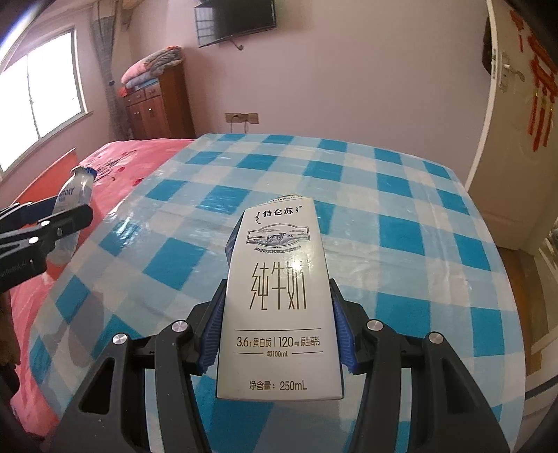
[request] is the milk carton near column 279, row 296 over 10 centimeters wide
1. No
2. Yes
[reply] 1
